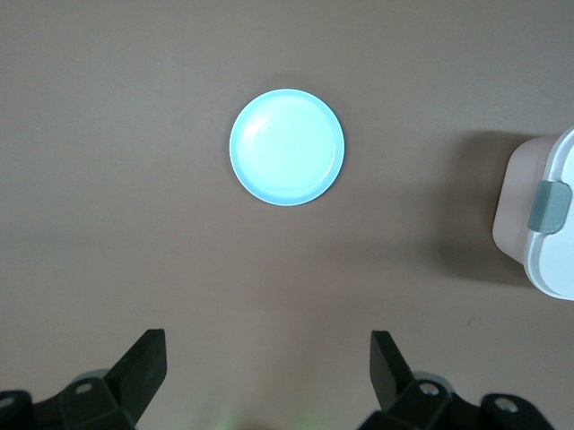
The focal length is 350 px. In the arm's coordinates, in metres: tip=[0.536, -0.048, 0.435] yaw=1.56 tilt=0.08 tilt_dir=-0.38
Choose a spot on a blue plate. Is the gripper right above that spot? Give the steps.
Blue plate: at (285, 142)
Spot straight below the gripper: (290, 214)
Offset right in the picture: about -0.006 m
Offset up in the picture: about 0.120 m
Picture right, in the arm's axes = (cos(yaw), sin(yaw)) = (cos(1.56), sin(1.56)) = (0.011, 1.000)
Picture up, in the arm's axes = (-sin(yaw), cos(yaw)) = (-1.000, 0.011)
Move = offset right * picture right + offset up * picture up = -0.006 * (0.011, 1.000) + 0.120 * (-1.000, 0.011) = (-0.120, -0.005) m
Target = tip + move = (0.536, -0.048) + (-0.120, -0.005) = (0.416, -0.053) m
Distance to move = sqrt((-0.120)^2 + (-0.005)^2) = 0.120 m
Lined up (within 0.02 m)? 0.120 >= 0.02, so no
